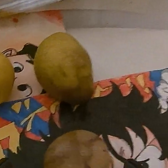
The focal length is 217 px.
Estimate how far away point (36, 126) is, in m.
0.20
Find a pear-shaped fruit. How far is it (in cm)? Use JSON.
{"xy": [64, 67], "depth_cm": 18.0}
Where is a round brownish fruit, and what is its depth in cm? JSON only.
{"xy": [75, 163], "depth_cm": 13.7}
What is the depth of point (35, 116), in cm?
20.1
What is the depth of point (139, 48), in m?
0.28
